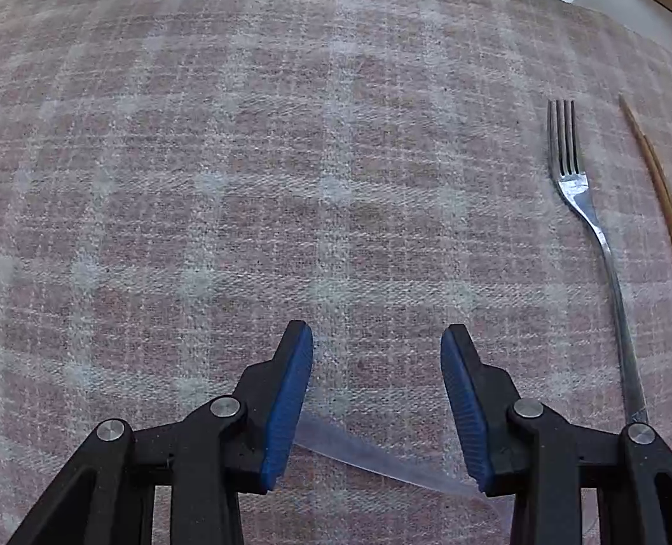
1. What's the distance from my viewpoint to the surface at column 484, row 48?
~17.9 centimetres.
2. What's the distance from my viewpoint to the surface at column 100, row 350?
~12.7 centimetres.
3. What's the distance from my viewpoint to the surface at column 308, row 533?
~12.1 centimetres.
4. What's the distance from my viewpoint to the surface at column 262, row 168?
~14.8 centimetres.
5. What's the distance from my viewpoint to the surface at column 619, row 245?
~16.3 centimetres.
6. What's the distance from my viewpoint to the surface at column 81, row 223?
~13.4 centimetres.
